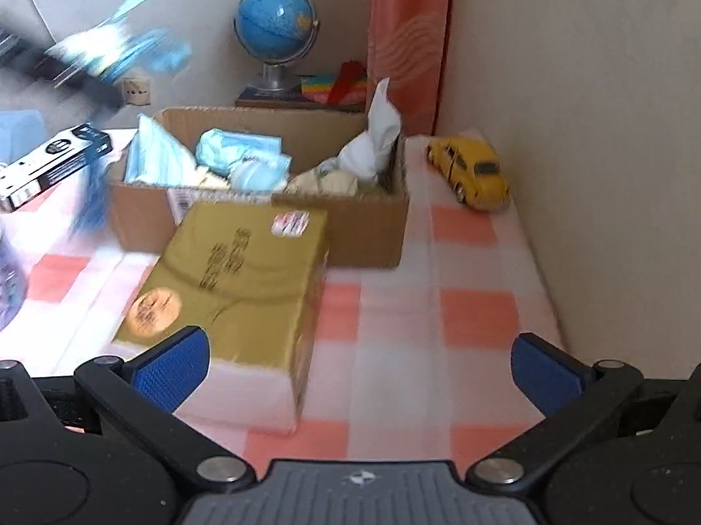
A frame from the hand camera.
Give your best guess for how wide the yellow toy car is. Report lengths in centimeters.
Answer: 5.3 centimetres
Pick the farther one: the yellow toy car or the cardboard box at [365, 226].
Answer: the yellow toy car
